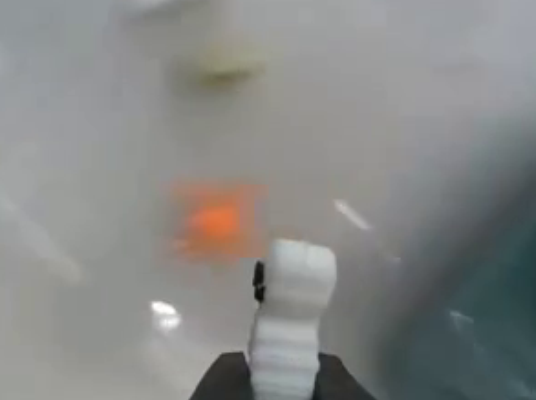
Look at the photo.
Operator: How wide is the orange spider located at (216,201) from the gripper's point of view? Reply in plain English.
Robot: The real width of the orange spider located at (216,201) is roughly 2.3 centimeters.
